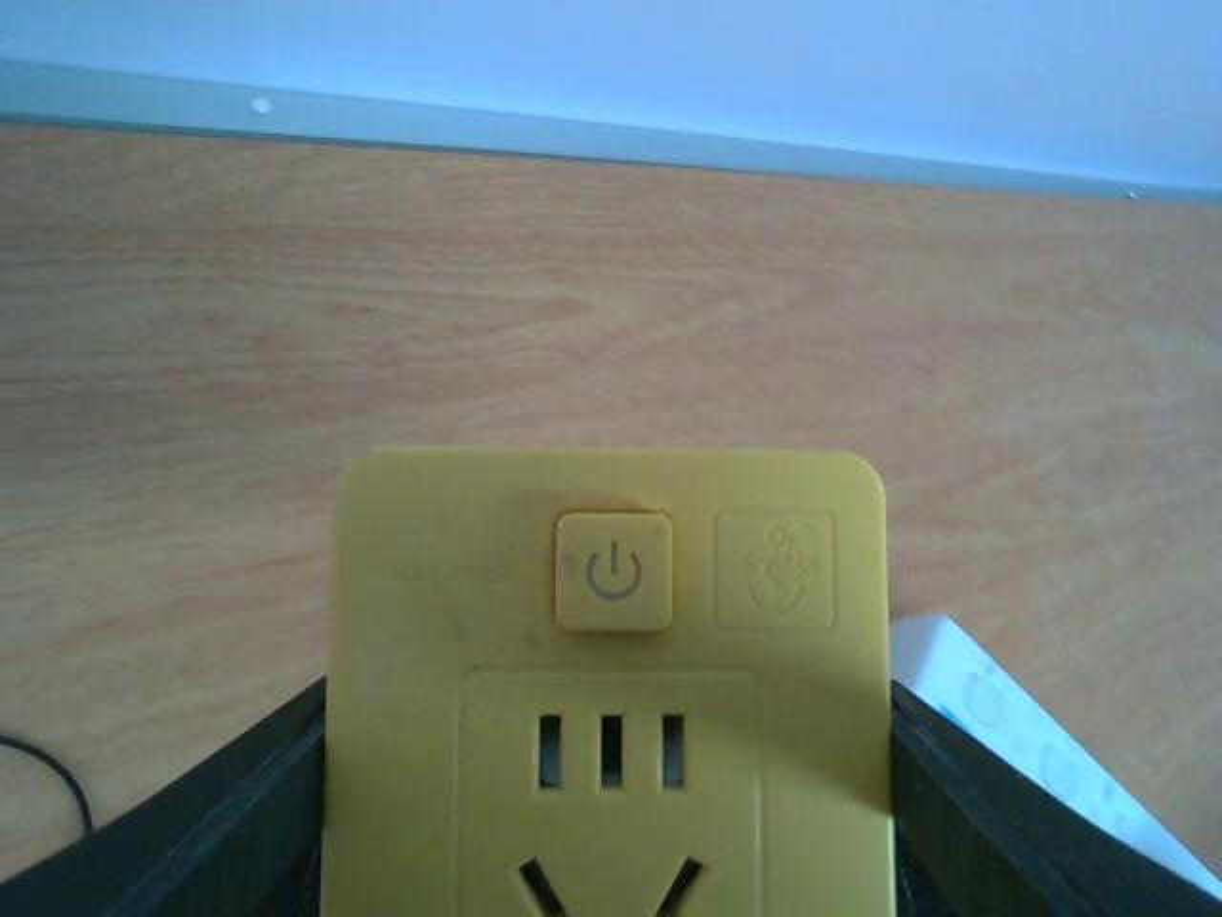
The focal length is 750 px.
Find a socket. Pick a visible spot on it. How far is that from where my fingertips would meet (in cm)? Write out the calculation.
Where the fingertips would meet: pixel (609, 717), depth ≈ 9.5 cm
Socket: pixel (608, 686), depth ≈ 8.0 cm
Ahead = object depth − fingertip depth = 8.0 − 9.5 = -1.5 cm
Right of the fingertips ≈ 0.0 cm
Down from the fingertips ≈ -0.9 cm
Distance = √(ahead² + right² + down²) = √((-1.5)² + 0.0² + (-0.9)²) = 1.7 cm
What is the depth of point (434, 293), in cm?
25.9
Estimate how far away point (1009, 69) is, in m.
0.366
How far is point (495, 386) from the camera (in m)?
0.258
